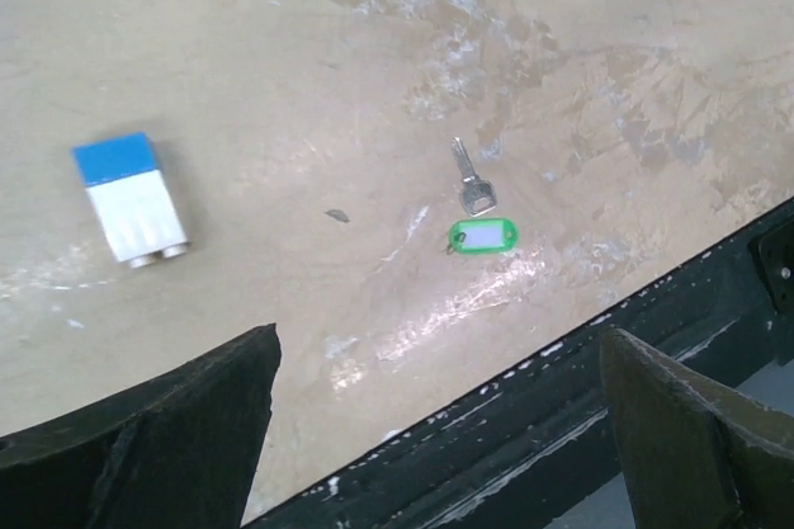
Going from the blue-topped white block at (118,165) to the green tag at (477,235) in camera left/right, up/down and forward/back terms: 6.9 inches right, 1.2 inches down and 4.2 inches forward.
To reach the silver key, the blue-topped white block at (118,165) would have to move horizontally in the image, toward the right.
